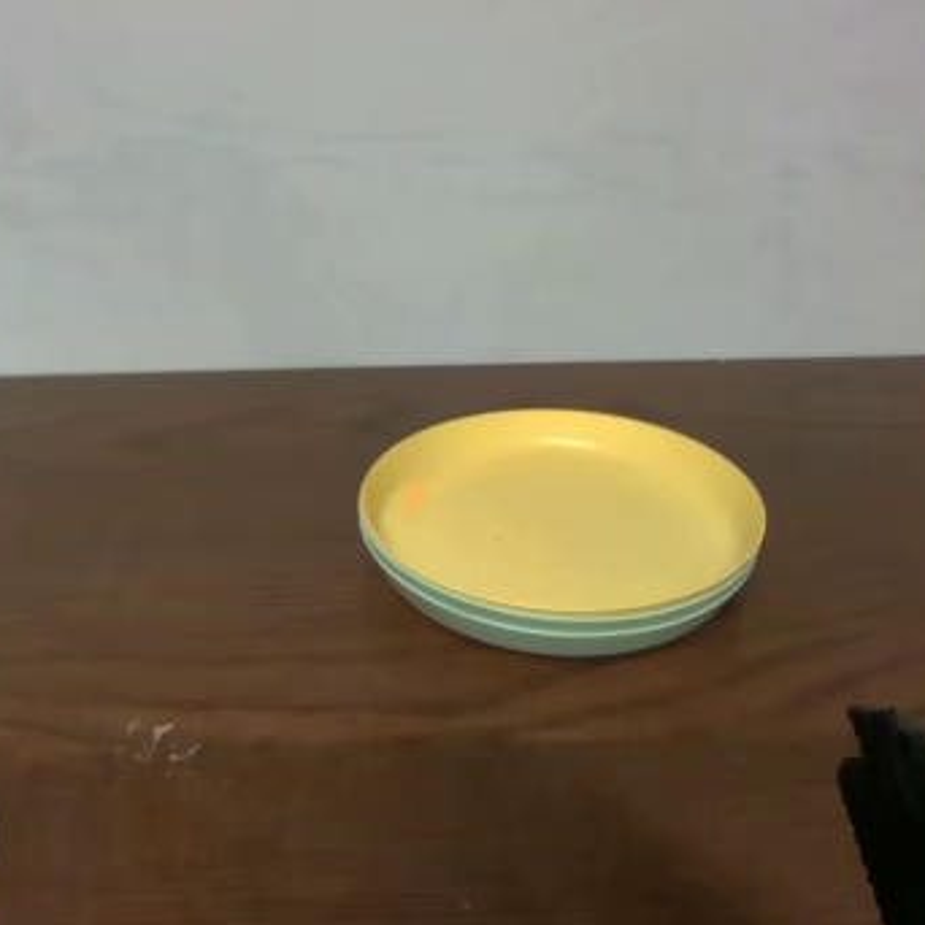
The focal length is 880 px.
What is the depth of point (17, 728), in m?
0.33
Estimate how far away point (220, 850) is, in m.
0.28
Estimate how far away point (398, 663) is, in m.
0.36
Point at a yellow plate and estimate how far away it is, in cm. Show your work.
Pixel: (566, 512)
Endpoints: (360, 497), (765, 526)
Size in the image = √((765 − 360)² + (526 − 497)²) = 406 px
Physical size ≈ 18.8 cm
Depth = focal length × physical size ÷ size in the image = 880 × 18.8 ÷ 406 = 40.7 cm
